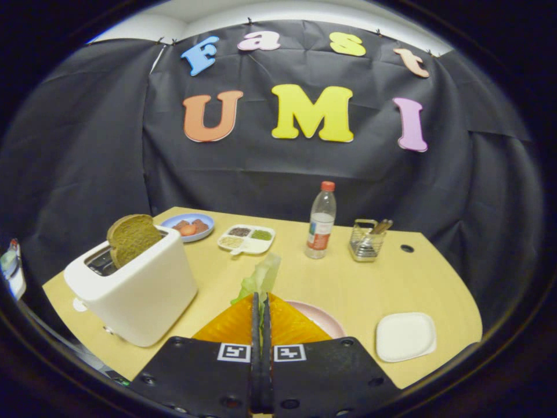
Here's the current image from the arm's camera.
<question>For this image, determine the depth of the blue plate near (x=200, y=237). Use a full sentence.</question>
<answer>In this image, the depth of the blue plate near (x=200, y=237) is roughly 54.8 cm.</answer>
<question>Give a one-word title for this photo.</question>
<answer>Breakfast</answer>
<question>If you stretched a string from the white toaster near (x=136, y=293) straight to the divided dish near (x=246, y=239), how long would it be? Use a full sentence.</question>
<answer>The distance from the white toaster near (x=136, y=293) to the divided dish near (x=246, y=239) is 40.9 cm.</answer>
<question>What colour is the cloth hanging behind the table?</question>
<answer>The cloth is black.</answer>
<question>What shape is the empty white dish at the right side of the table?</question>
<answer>A square with rounded corners</answer>
